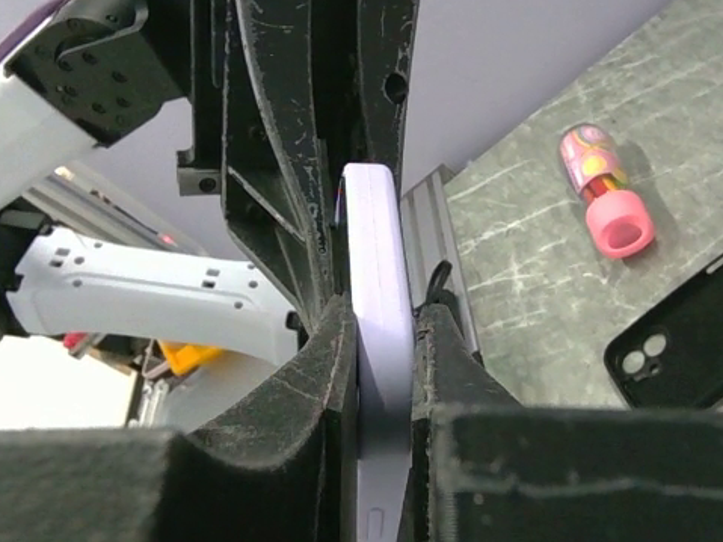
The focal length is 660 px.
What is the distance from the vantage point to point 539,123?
651 millimetres

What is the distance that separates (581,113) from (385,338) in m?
0.549

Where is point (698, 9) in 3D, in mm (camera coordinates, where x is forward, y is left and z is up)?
(554, -306, 237)

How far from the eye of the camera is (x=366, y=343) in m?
0.125

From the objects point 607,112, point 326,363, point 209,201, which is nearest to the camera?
point 326,363

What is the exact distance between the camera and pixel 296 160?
0.617 feet

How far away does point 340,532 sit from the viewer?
0.301ft

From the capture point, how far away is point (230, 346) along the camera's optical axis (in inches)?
18.53

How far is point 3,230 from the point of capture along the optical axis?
0.468m

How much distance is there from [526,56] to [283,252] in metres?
0.523

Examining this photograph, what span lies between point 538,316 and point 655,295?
0.099 meters

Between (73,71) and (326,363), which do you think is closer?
(326,363)

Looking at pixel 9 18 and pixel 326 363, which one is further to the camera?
pixel 9 18

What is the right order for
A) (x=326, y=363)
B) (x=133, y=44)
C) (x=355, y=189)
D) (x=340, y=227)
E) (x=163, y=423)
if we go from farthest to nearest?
1. (x=163, y=423)
2. (x=133, y=44)
3. (x=340, y=227)
4. (x=355, y=189)
5. (x=326, y=363)

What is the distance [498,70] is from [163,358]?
613 millimetres

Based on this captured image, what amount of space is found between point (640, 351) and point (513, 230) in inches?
7.84

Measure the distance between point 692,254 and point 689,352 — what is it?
3.00 inches

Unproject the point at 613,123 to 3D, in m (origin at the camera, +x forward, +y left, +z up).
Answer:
(0.561, -0.226, 0.132)

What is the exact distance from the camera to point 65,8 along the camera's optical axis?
298 mm

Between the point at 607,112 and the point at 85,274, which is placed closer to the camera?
the point at 85,274

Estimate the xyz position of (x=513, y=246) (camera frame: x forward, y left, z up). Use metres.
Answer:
(0.575, -0.137, 0.022)

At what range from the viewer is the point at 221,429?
0.260 ft

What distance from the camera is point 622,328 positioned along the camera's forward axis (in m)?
0.437
